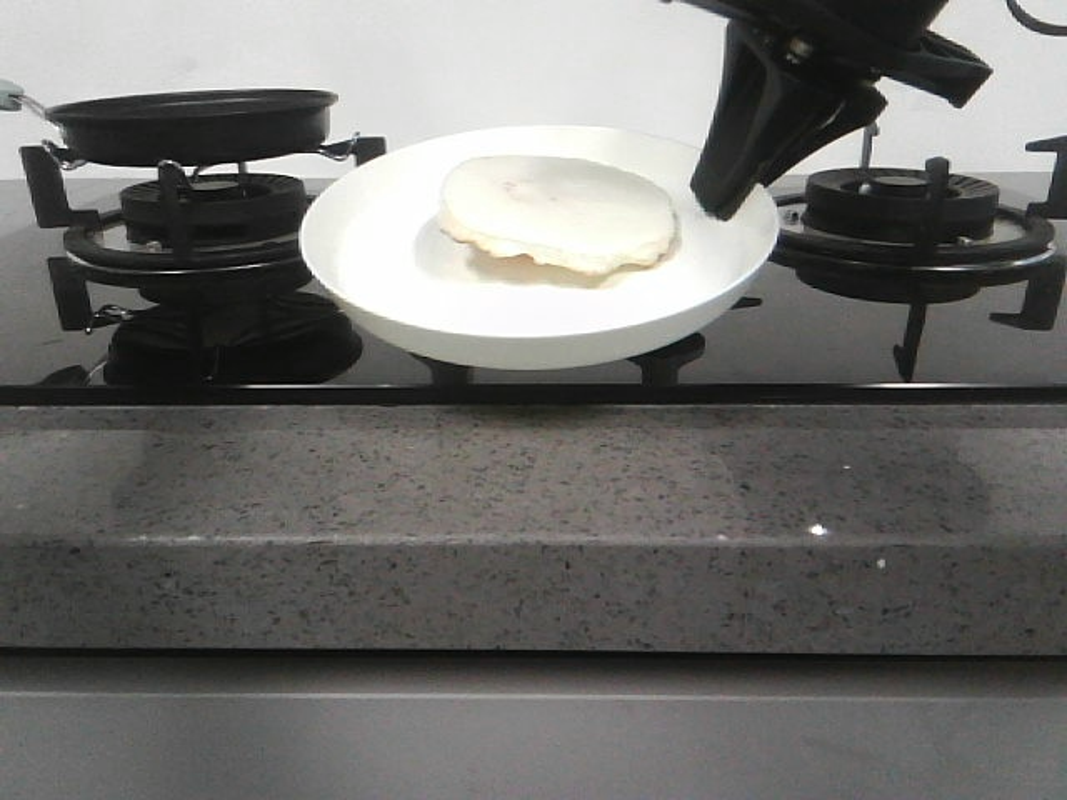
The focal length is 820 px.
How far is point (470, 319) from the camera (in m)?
0.293
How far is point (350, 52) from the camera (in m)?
0.752
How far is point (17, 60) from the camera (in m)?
0.763
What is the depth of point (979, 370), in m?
0.853
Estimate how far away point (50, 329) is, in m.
0.857
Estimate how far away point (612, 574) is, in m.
0.234
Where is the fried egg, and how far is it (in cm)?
(591, 205), 53.6 cm
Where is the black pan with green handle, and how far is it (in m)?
(165, 127), 0.429 m
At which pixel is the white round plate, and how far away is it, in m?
(539, 247), 0.297 m
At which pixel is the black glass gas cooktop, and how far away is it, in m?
(902, 280), 0.443 m
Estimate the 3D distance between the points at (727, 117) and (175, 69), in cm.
61.6
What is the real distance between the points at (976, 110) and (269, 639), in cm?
78.7
